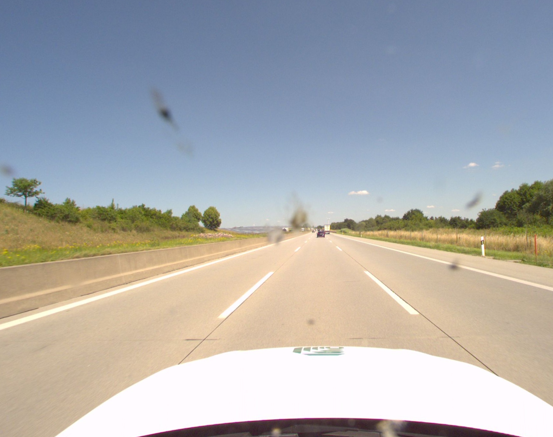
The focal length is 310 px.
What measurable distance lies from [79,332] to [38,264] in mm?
3175

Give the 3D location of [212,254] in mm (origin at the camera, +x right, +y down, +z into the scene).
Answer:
(-3453, 2043, 18254)

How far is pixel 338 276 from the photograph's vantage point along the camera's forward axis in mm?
10110

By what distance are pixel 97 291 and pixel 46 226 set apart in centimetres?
4504

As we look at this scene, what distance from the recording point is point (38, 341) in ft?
16.0

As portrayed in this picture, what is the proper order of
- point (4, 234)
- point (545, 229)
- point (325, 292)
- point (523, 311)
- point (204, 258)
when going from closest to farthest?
point (523, 311)
point (325, 292)
point (204, 258)
point (545, 229)
point (4, 234)

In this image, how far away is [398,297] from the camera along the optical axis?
21.7ft

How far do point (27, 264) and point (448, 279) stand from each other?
10.5m

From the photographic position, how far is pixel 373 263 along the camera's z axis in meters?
13.6

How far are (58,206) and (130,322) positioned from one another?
5377cm

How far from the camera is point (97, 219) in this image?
57.8m

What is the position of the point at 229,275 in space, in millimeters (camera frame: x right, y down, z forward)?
(-1598, 2008, 11389)

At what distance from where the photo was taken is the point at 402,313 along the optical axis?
5.44 meters

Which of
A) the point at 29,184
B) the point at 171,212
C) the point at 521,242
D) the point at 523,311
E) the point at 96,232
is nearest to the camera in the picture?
the point at 523,311

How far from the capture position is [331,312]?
571 centimetres

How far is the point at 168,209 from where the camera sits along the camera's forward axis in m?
81.9

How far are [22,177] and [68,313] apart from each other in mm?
51122

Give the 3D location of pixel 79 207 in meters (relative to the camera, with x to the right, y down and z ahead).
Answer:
(-31.81, -1.70, 55.87)

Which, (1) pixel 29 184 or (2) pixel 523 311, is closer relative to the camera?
(2) pixel 523 311

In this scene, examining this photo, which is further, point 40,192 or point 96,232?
point 96,232

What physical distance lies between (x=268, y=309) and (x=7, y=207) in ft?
180

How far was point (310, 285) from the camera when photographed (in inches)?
343

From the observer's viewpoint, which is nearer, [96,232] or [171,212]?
[96,232]
